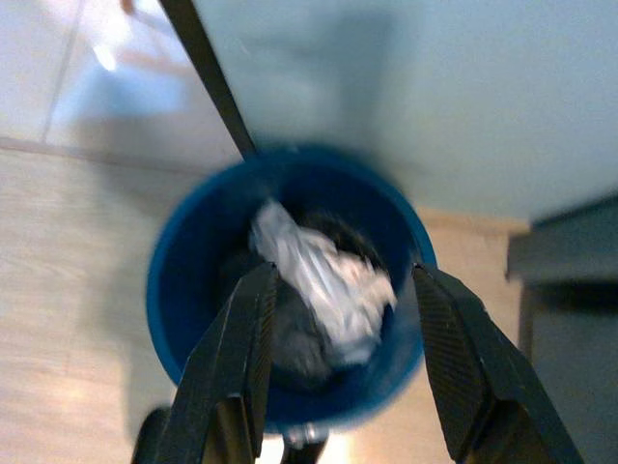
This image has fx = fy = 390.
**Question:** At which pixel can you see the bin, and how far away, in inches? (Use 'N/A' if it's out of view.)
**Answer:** x=169, y=291, 17 in

